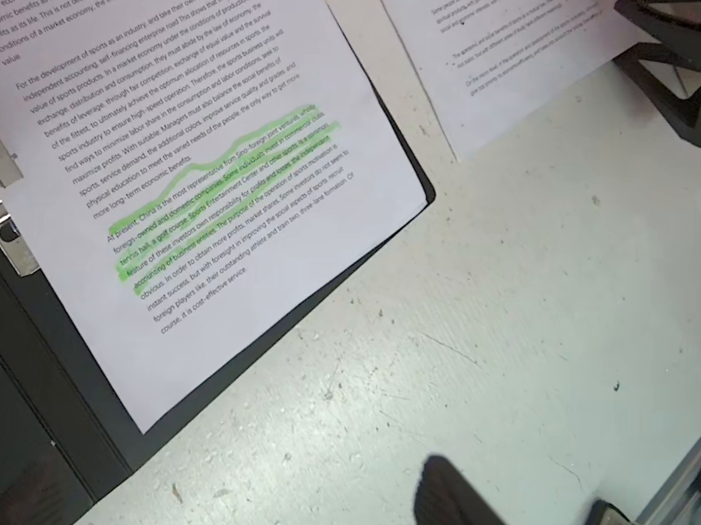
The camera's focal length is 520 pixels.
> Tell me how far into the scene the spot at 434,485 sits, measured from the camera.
9.9 cm
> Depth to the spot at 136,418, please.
25.1 cm
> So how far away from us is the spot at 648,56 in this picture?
43.6 cm
